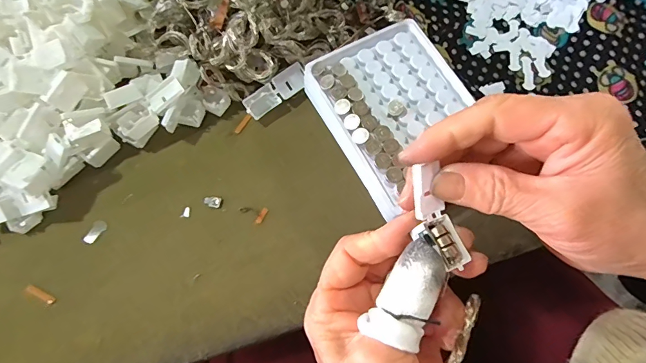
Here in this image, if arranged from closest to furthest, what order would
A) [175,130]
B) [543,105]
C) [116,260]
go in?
[543,105] → [116,260] → [175,130]

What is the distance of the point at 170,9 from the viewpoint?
0.994 ft

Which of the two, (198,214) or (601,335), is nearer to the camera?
(198,214)

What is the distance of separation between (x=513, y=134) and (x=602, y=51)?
22.3cm

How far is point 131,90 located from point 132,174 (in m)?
0.062

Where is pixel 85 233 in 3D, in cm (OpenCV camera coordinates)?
(-17.2, 3.8, 28.7)

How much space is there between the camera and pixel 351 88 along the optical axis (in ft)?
0.927

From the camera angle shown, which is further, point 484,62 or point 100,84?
point 484,62

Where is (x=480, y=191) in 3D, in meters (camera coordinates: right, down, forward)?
(0.072, 0.005, 0.179)

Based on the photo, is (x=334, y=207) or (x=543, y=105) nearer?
(x=543, y=105)

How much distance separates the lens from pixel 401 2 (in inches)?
13.20

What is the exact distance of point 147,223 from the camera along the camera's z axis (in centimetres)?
28.8

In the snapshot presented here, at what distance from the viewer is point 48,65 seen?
274 mm

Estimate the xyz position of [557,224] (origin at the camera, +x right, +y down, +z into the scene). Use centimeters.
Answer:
(9.8, 1.8, 16.4)

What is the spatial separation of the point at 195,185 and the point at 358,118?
131 mm

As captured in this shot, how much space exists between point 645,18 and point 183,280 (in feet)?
1.378

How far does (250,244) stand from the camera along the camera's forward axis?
283 millimetres

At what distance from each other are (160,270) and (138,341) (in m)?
0.046

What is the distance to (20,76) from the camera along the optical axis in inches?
10.68

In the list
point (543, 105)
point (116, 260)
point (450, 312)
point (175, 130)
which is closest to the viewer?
point (543, 105)

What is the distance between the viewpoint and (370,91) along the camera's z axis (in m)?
0.288

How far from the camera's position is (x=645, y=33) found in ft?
1.066

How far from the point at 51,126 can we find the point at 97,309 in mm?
131
